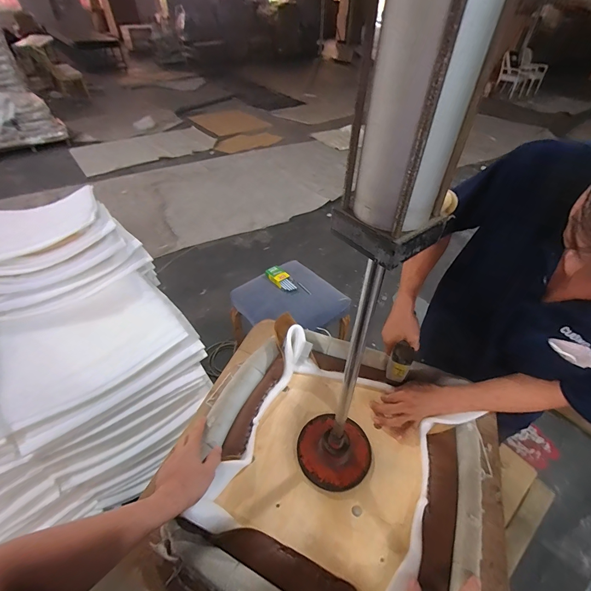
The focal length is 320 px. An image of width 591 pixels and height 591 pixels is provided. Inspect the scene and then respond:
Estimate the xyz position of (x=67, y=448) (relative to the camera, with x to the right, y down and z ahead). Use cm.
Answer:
(-74.0, 49.7, 103.2)

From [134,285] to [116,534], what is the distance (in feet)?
3.639

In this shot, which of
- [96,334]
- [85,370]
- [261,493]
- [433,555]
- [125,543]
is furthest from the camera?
[96,334]

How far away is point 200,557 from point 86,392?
0.733m

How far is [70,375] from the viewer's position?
3.512 feet

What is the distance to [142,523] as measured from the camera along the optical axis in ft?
1.472

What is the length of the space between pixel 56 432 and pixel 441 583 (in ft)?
3.475

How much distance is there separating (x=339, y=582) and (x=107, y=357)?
3.244ft

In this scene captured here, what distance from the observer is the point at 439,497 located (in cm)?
58.2

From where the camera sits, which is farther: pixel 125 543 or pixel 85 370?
pixel 85 370

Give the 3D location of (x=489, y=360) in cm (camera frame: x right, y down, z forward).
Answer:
(41.1, 13.8, 67.5)

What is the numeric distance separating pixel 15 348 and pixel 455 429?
141.4cm

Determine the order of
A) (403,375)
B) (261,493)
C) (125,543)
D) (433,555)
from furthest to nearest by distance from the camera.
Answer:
1. (403,375)
2. (261,493)
3. (433,555)
4. (125,543)

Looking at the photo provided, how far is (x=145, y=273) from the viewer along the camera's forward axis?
147.2 cm

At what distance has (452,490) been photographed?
59.3cm

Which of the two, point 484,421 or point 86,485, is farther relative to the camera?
point 86,485

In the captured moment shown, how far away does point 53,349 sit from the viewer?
1.156 m

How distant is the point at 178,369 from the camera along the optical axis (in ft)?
3.898

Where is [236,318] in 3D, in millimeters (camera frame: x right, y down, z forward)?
(-308, 119, 1670)

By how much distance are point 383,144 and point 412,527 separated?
61.2 cm

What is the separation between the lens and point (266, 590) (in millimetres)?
489

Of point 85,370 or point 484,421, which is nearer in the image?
point 484,421

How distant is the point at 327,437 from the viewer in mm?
619
